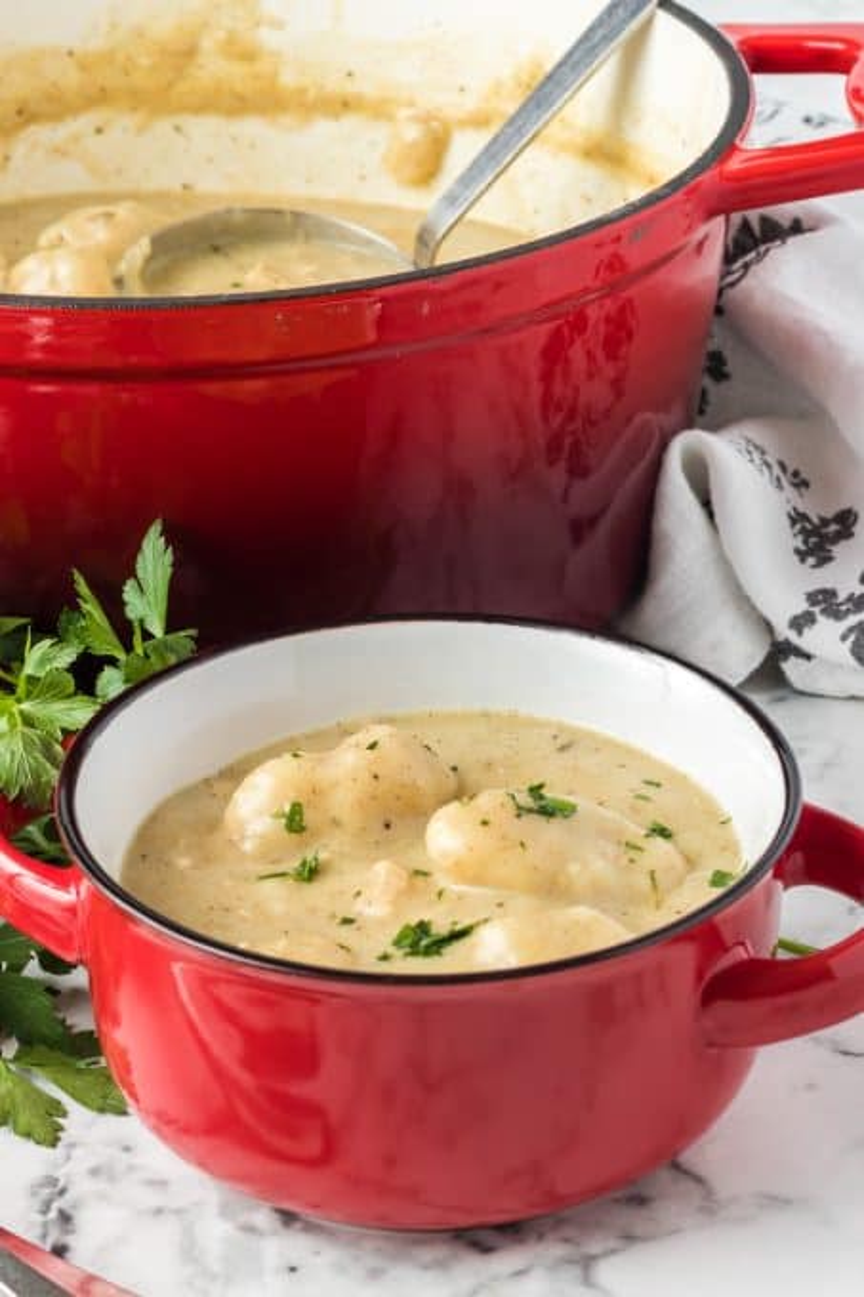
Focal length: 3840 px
The photo places the chopped parsley garnish located at <430, 939> at a depth of 67.5 cm.
The photo places the dumpling located at <552, 851> at a depth of 69.1 cm.
From the look of it, the fresh parsley sprig located at <138, 617> is 78.7 cm from the camera.
Between the black rim of bowl and the spot at <155, 134>, the one that comes first in depth is the black rim of bowl.
In this image, the depth of the spot at <840, 744> is roughly 86.0 cm.
The z-distance from the camera to the spot at <538, 390> is 83.7 cm.
From the viewpoint of this photo, the spot at <418, 893> is 69.0 cm away.
